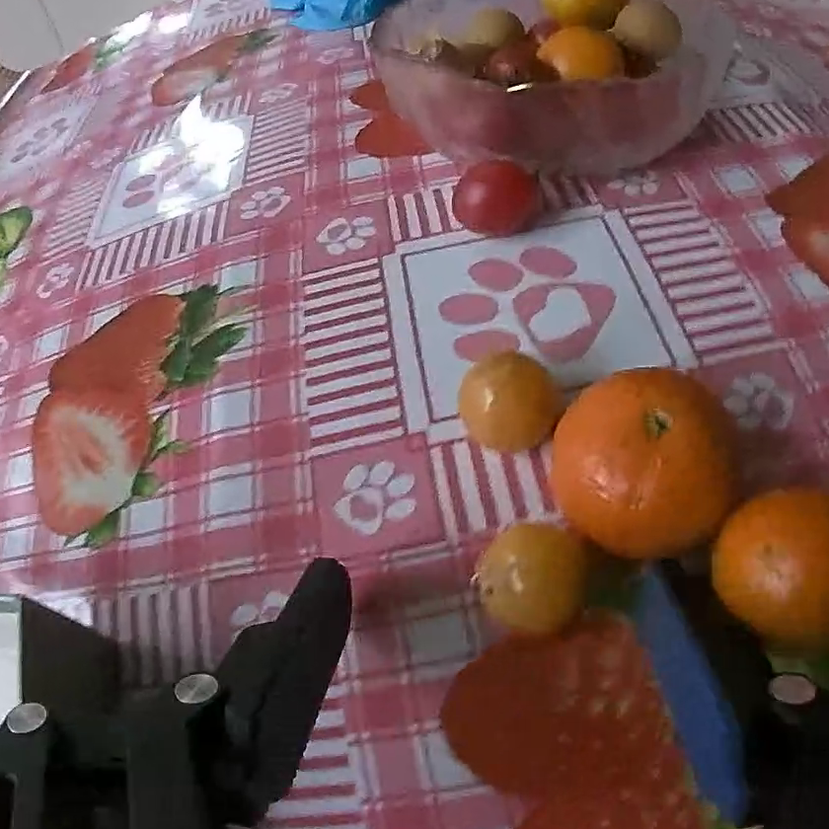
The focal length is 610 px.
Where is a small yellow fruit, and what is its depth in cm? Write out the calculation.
Location: (528, 581)
Opposite edges: (520, 633), (540, 522)
Span in the image = sqrt((540 - 520)^2 + (633 - 522)^2) = 113 px
Actual span: about 2.2 cm
Distance = focal length * actual span / span in the image = 610 * 2.2 / 113 = 11.9 cm
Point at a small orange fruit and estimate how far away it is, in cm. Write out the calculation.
Location: (512, 403)
Opposite edges: (493, 354), (525, 449)
Span in the image = sqrt((525 - 493)^2 + (449 - 354)^2) = 100 px
Actual span: about 2.2 cm
Distance = focal length * actual span / span in the image = 610 * 2.2 / 100 = 13.4 cm
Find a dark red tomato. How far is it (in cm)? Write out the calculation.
Location: (495, 198)
Opposite edges: (453, 197), (539, 197)
Span in the image = 539 - 453 = 86 px
Actual span: about 2.6 cm
Distance = focal length * actual span / span in the image = 610 * 2.6 / 86 = 18.4 cm
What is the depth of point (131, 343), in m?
0.174
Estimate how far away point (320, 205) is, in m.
0.199
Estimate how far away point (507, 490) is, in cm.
13.9
